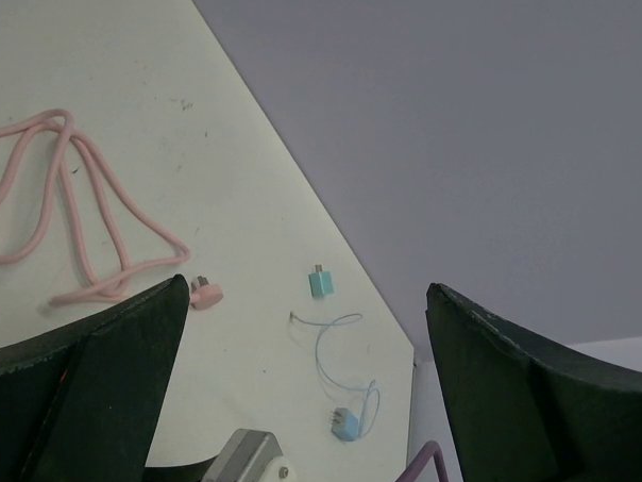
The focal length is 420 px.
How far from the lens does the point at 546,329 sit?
0.969 meters

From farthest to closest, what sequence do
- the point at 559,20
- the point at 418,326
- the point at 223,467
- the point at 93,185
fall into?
the point at 418,326, the point at 559,20, the point at 93,185, the point at 223,467

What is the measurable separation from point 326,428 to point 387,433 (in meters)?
0.244

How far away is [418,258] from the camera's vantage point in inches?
36.12

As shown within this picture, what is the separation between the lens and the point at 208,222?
577 mm

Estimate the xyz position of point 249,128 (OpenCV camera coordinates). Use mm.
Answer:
(-124, -194, 717)

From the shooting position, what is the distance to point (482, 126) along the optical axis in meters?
0.686

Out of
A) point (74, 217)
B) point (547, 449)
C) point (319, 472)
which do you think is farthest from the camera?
point (319, 472)

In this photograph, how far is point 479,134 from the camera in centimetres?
69.6

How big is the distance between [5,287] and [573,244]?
0.876 m

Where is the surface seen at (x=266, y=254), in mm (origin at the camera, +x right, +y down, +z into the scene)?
(-88, 22, 672)

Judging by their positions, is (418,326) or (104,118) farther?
(418,326)

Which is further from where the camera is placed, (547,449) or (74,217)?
(74,217)

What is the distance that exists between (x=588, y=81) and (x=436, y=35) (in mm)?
231

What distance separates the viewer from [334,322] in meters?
0.804

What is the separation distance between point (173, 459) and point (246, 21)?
0.632 m

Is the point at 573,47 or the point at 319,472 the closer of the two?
the point at 573,47

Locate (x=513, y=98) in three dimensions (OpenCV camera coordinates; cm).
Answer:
(30.1, -22.2, 64.3)

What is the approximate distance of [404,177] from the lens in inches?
31.06

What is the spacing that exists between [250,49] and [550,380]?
2.407 feet

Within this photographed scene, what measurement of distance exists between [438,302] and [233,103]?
2.098 ft

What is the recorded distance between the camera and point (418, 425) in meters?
1.060

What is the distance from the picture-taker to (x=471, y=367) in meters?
0.104
